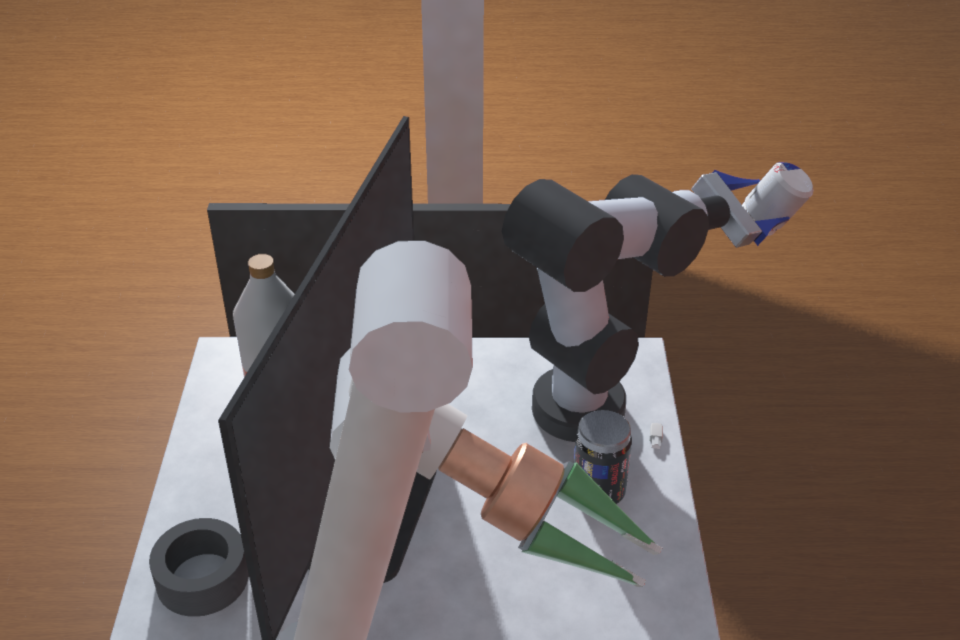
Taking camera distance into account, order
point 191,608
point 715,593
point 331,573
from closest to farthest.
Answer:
point 331,573 → point 191,608 → point 715,593

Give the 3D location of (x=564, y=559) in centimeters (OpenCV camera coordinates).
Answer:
(7.6, 21.5, 102.3)

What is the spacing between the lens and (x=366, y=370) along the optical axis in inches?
32.39

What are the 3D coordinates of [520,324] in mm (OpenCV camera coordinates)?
(72, 8, 2017)

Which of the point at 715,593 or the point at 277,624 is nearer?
the point at 277,624

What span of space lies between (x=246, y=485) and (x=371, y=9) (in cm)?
365.4

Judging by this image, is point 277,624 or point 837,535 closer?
point 277,624

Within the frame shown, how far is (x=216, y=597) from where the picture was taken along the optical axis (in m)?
1.359

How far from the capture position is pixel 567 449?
1.585 m

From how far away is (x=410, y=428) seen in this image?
88.6cm

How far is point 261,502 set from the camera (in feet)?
3.723

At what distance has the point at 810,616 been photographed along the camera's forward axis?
2273 millimetres

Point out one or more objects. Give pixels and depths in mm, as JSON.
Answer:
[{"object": "plug", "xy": [656, 435], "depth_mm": 1588}, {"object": "jar", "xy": [779, 194], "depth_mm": 1680}]

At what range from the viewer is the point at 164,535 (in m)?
1.404

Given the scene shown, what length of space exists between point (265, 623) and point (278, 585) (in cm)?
4.2

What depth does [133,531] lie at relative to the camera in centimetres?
243.7

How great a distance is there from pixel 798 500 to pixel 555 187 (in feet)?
4.539

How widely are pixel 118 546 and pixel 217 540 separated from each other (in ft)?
3.600
